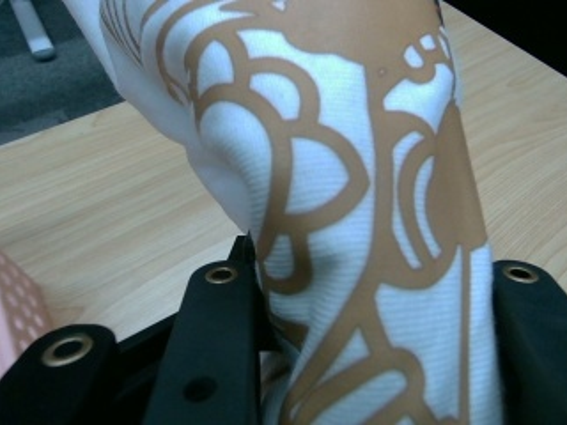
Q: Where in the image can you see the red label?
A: I don't see the red label anywhere in the frame.
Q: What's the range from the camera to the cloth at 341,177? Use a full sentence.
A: Along the camera's viewing axis, the cloth at 341,177 is 58 mm out.
